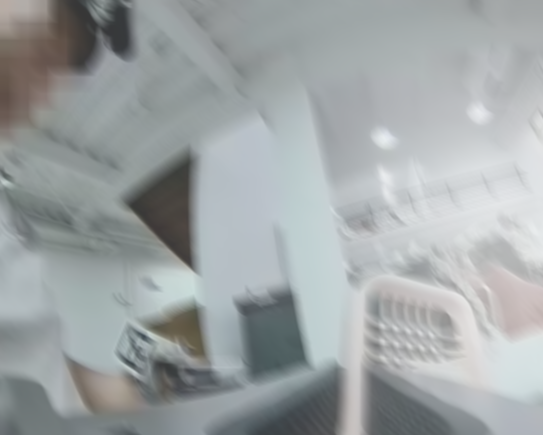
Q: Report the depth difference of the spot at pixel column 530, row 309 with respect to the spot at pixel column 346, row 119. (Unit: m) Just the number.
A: -5.16
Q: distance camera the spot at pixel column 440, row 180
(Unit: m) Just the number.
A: 5.56
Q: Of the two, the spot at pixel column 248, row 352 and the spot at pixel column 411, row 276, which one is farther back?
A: spot at pixel column 248, row 352
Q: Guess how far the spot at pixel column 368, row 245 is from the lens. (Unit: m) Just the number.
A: 6.00
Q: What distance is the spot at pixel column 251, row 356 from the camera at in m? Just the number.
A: 1.30
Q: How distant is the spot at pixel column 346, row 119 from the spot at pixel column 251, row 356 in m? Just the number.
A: 6.09
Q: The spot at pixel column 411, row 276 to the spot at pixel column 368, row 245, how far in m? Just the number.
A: 5.38
